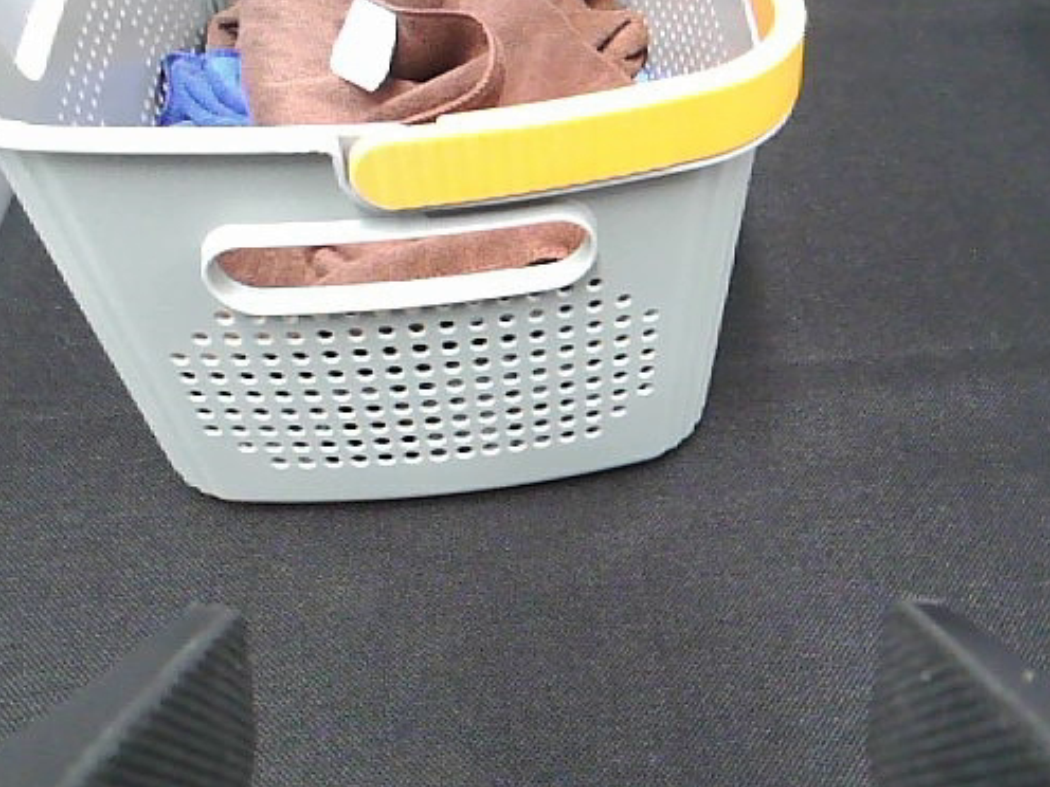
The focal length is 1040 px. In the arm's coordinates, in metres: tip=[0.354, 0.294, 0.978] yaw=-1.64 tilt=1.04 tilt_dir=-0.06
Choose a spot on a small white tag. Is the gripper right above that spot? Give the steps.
Small white tag: at (363, 41)
Going straight down, the gripper lands: below the image
Error right in the image ≈ -0.084 m
Error up in the image ≈ 0.353 m
Image right, in the arm's axes = (cos(yaw), sin(yaw)) = (cos(-1.64), sin(-1.64)) = (-0.069, -0.998)
Image up, in the arm's axes = (-sin(yaw), cos(yaw)) = (0.998, -0.069)
Move = error right × image right + error up × image up = -0.084 × (-0.069, -0.998) + 0.353 × (0.998, -0.069) = (0.358, 0.059) m
Target = tip + move = (0.354, 0.294) + (0.358, 0.059) = (0.712, 0.353) m
Distance to move = √(0.358² + 0.059²) = 0.363 m
Lined up (within 0.02 m)? 0.363 ≥ 0.02, so no
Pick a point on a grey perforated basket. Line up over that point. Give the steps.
Grey perforated basket: at (415, 367)
Going straight down, the gripper lands: below the image
Error right in the image ≈ -0.049 m
Error up in the image ≈ 0.186 m
Image right, in the arm's axes = (cos(yaw), sin(yaw)) = (cos(-1.64), sin(-1.64)) = (-0.069, -0.998)
Image up, in the arm's axes = (-sin(yaw), cos(yaw)) = (0.998, -0.069)
Move = error right × image right + error up × image up = -0.049 × (-0.069, -0.998) + 0.186 × (0.998, -0.069) = (0.189, 0.036) m
Target = tip + move = (0.354, 0.294) + (0.189, 0.036) = (0.543, 0.330) m
Distance to move = √(0.189² + 0.036²) = 0.192 m
Already lined up (within 0.02 m)? 0.192 ≥ 0.02, so no
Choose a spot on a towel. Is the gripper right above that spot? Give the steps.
Towel: at (458, 49)
Going straight down, the gripper lands: below the image
Error right in the image ≈ -0.042 m
Error up in the image ≈ 0.349 m
Image right, in the arm's axes = (cos(yaw), sin(yaw)) = (cos(-1.64), sin(-1.64)) = (-0.069, -0.998)
Image up, in the arm's axes = (-sin(yaw), cos(yaw)) = (0.998, -0.069)
Move = error right × image right + error up × image up = -0.042 × (-0.069, -0.998) + 0.349 × (0.998, -0.069) = (0.351, 0.018) m
Target = tip + move = (0.354, 0.294) + (0.351, 0.018) = (0.705, 0.312) m
Distance to move = √(0.351² + 0.018²) = 0.351 m
Lined up (within 0.02 m)? 0.351 ≥ 0.02, so no
